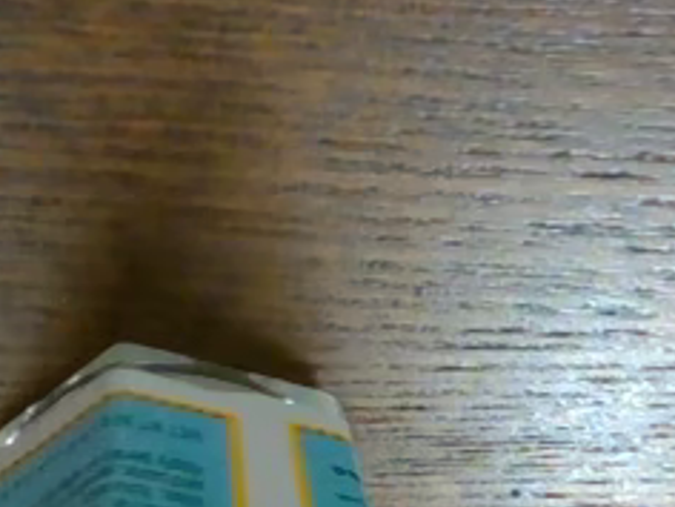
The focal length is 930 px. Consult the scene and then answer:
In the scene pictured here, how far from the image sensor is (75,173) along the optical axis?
0.258 feet

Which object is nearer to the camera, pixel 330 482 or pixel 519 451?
pixel 330 482

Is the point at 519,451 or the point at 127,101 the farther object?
the point at 519,451

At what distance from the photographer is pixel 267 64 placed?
77 mm

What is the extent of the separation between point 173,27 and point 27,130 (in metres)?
0.015

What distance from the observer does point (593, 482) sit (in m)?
0.107

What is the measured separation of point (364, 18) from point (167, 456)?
0.039 meters

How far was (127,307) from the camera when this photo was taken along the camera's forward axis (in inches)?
3.39

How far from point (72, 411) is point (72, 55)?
0.031 meters

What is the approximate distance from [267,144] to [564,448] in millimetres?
48

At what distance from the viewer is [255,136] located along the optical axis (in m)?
0.080

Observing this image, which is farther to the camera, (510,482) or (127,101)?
(510,482)

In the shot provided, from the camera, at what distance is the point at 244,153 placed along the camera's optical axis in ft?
0.263

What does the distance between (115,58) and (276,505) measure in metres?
0.039

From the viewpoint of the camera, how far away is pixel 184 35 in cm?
7.4

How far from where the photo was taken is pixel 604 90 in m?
0.083

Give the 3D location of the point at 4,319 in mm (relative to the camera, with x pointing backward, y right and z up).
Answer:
(-85, -32, -6)

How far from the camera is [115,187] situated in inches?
3.15

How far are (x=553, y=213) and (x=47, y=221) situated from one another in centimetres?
4.6

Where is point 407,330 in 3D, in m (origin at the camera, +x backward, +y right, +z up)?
(-0.093, 0.006, -0.008)

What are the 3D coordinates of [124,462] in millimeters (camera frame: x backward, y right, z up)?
(-73, -17, -17)
